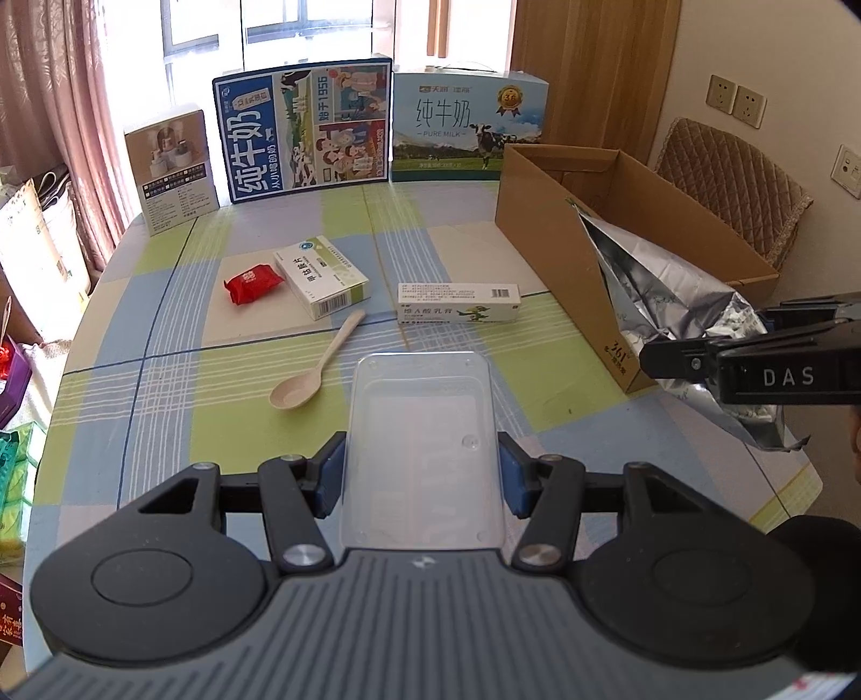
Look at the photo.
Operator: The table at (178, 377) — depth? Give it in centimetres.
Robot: 34.9 cm
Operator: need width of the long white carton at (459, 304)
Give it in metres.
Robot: 0.040 m
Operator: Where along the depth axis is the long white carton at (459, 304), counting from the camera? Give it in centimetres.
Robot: 39.6 cm
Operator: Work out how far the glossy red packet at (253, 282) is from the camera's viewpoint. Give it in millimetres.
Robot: 423 mm
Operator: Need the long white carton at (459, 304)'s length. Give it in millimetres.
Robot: 124 mm
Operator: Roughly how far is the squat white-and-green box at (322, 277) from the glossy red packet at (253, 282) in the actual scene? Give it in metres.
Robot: 0.081 m
